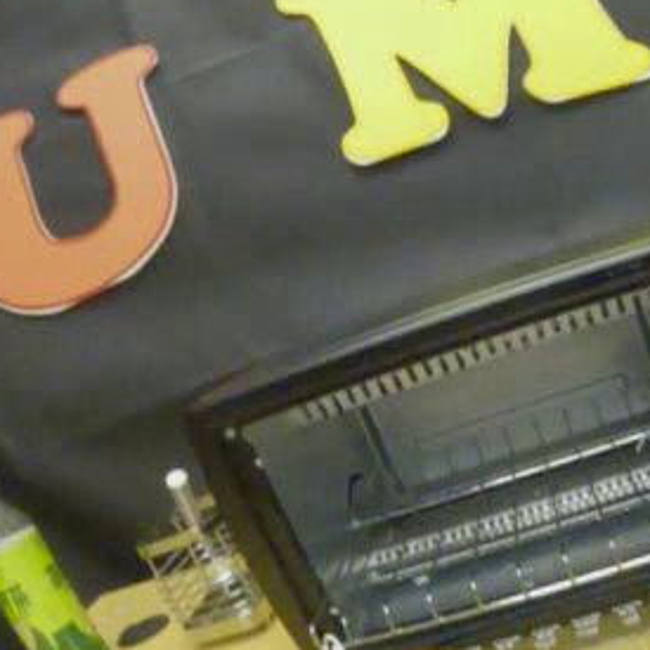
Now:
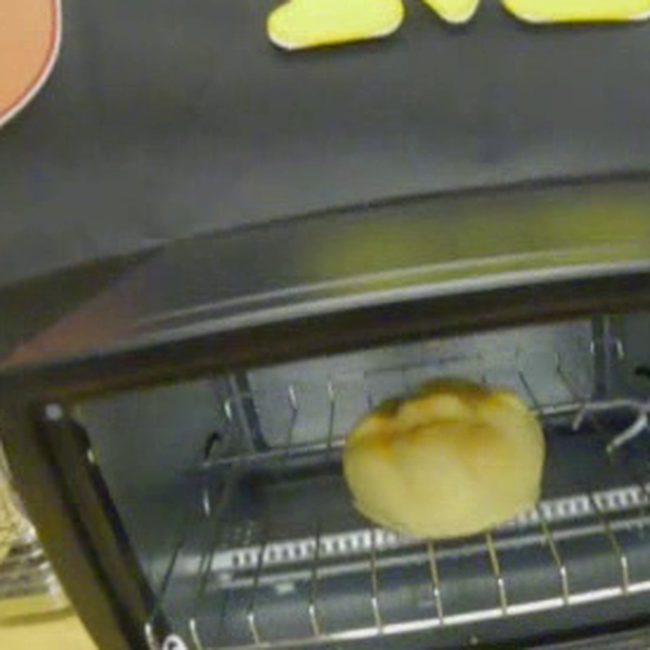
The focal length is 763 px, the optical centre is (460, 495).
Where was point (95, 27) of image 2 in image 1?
[202, 169]
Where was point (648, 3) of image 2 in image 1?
[648, 63]
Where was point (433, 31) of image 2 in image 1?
[478, 128]
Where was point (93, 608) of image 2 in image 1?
[274, 569]
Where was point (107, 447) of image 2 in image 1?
[274, 455]
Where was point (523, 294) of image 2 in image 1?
[512, 304]
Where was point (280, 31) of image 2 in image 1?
[353, 152]
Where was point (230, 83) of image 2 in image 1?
[325, 204]
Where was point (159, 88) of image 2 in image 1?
[269, 215]
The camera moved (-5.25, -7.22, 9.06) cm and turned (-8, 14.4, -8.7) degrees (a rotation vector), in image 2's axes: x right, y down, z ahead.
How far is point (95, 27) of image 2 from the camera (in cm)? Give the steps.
Match in image 1: (202, 169)
Lens distortion: too large to triangulate
Depth by eye: about 45.8 cm
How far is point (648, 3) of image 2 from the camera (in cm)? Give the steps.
Match in image 1: (648, 63)
Lens distortion: too large to triangulate
Depth by eye: about 52.7 cm
